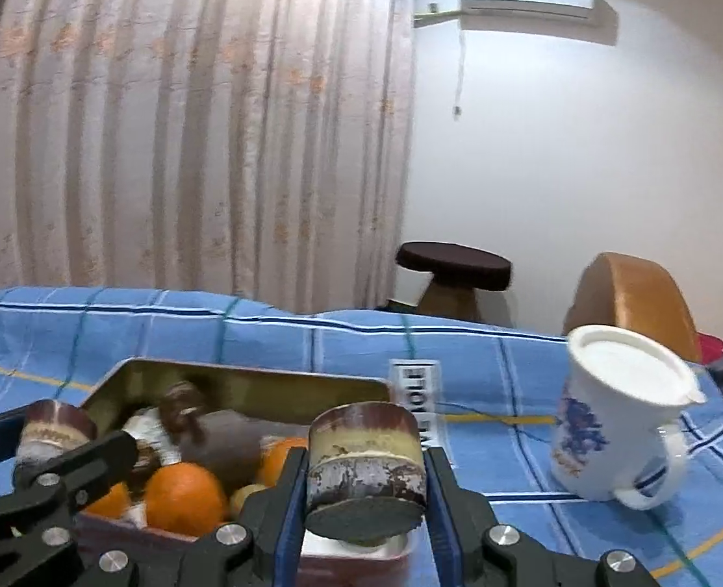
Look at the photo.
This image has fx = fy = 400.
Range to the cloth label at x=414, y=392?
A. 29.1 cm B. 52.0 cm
A.

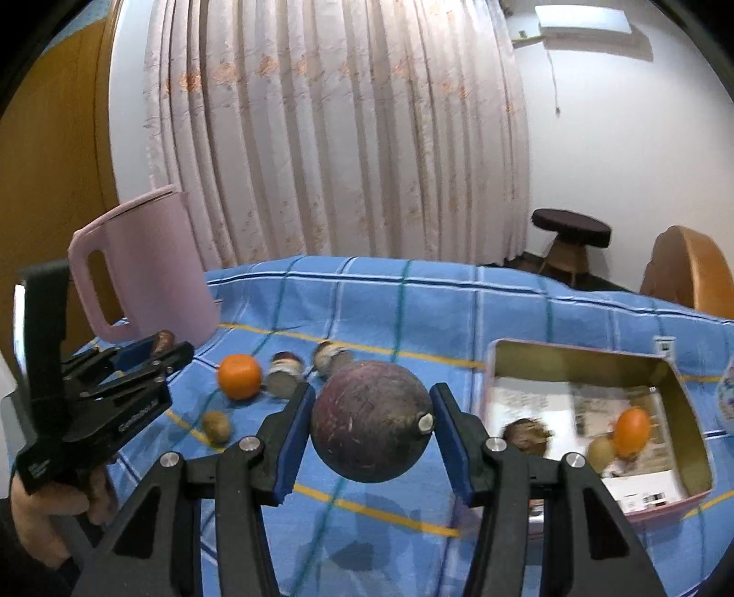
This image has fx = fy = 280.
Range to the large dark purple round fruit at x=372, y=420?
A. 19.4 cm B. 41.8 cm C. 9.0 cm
C.

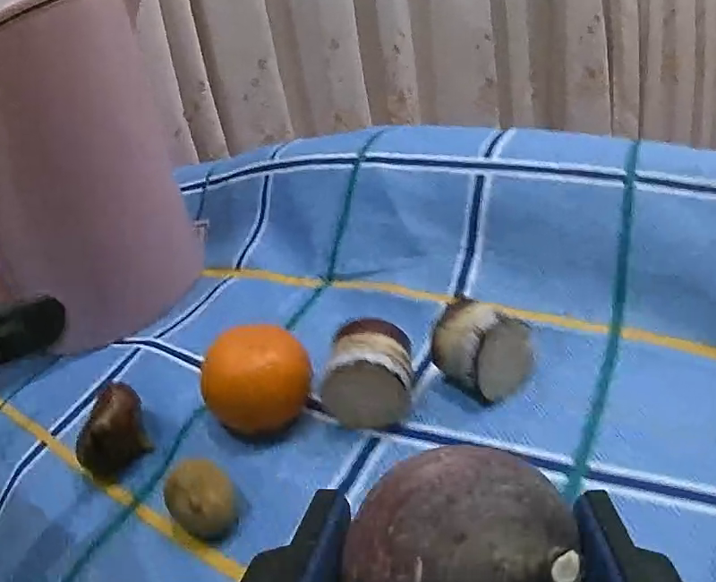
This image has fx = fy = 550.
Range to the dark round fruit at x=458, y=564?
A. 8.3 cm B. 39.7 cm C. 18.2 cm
A.

